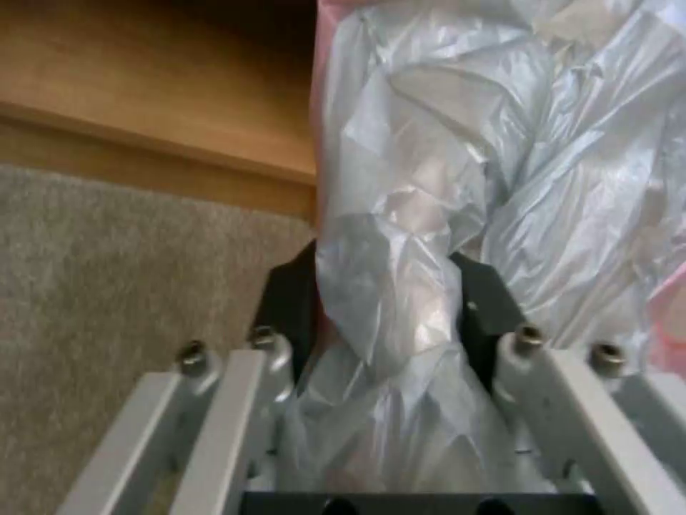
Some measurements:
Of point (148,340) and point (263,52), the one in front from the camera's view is point (148,340).
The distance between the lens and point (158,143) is 342 mm.
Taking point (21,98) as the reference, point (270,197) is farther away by 112 mm.
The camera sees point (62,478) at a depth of 257 mm.
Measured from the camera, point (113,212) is 358 mm away.
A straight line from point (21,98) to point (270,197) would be 231 mm long.
